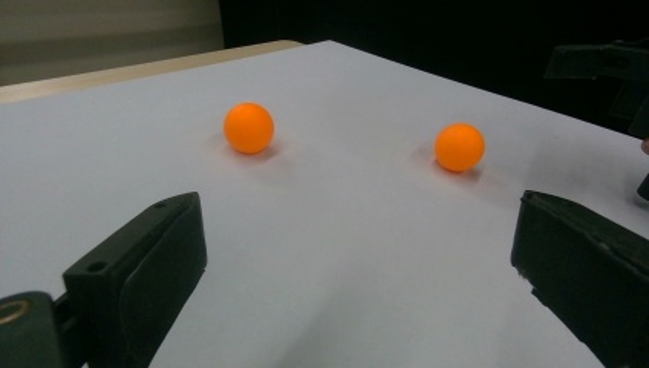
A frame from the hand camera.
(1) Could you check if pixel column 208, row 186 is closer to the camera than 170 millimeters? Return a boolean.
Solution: false
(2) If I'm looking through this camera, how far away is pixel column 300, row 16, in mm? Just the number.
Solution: 1070
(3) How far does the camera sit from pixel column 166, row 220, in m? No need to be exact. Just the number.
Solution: 0.07
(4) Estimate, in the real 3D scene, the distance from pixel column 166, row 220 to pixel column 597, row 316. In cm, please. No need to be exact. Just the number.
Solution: 9
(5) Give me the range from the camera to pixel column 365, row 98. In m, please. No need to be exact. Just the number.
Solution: 0.40
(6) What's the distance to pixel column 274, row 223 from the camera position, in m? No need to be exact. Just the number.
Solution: 0.21
